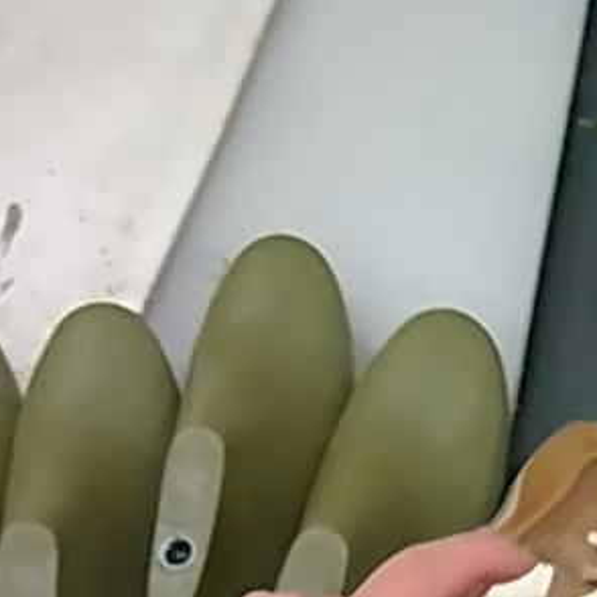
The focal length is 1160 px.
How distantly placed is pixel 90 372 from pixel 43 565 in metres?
0.154

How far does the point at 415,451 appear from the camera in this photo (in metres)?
0.603

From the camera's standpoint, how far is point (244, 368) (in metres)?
0.620

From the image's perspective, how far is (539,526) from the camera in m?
0.410

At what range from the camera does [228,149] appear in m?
0.792

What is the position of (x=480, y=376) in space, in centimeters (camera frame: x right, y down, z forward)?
(9.8, 4.2, 62.5)

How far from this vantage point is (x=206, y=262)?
2.387 feet

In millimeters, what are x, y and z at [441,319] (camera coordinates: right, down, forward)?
(79, 12, 638)

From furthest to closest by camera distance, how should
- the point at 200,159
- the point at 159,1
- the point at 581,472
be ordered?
the point at 159,1 → the point at 200,159 → the point at 581,472

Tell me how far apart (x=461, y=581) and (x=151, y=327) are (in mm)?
401

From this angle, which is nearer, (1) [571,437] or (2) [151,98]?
(1) [571,437]

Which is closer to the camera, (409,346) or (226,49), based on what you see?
(409,346)

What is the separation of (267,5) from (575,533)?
0.596 metres

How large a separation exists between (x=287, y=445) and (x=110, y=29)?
44.6cm

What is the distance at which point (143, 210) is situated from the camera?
2.514 feet

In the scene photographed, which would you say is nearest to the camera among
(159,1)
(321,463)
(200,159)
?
(321,463)

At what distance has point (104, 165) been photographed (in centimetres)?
80.0

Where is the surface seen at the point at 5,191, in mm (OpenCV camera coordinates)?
(-200, -73, 806)

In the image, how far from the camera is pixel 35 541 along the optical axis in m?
0.513

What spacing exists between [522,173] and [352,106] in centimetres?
12.7

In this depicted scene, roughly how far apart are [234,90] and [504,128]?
196 millimetres

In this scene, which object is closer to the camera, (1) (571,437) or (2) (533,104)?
(1) (571,437)

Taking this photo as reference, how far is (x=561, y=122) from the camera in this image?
2.711 ft
